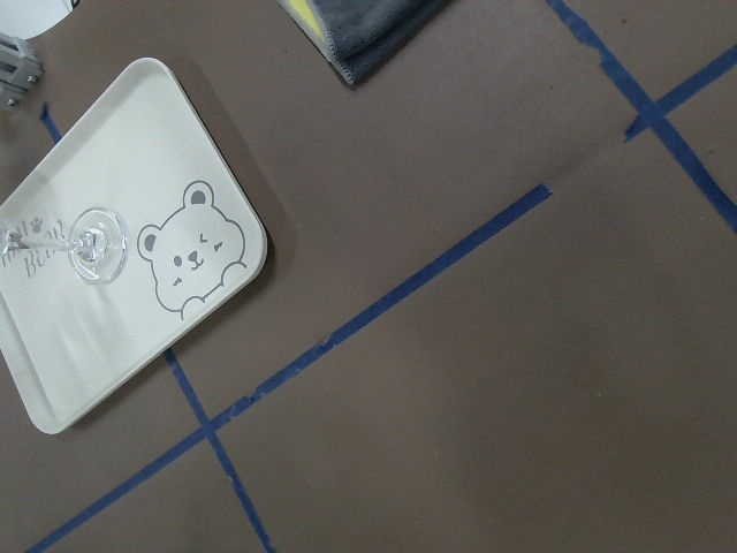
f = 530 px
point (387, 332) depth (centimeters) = 38.0
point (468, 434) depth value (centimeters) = 35.8
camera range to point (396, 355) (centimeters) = 37.7
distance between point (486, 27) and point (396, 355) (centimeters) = 23.2
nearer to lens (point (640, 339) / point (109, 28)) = point (640, 339)
